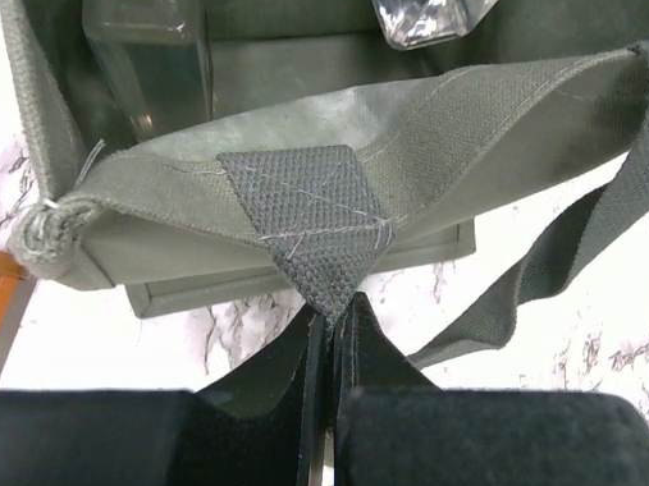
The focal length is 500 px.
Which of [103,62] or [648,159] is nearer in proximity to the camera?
[648,159]

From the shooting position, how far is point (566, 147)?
0.14 meters

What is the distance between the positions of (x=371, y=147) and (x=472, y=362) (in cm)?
27.1

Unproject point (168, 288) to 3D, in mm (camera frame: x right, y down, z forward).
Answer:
(-101, 30, 335)

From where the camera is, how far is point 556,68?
4.36 inches

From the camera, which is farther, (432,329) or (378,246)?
(432,329)

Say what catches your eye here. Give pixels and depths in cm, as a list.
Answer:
- canvas bag (319, 203): 12.4 cm

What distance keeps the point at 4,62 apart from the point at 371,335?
386mm

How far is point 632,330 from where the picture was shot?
15.41 inches

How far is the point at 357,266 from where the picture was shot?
0.12 meters

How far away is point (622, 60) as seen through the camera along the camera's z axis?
0.354 ft

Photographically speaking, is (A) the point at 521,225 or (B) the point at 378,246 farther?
(A) the point at 521,225

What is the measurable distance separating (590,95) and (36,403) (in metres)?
0.13

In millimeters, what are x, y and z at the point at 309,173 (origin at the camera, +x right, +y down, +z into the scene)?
(-4, -18, 130)

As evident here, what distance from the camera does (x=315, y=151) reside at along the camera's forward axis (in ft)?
0.45

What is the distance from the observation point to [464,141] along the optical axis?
123 mm

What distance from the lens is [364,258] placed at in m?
0.12

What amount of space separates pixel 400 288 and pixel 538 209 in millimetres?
140
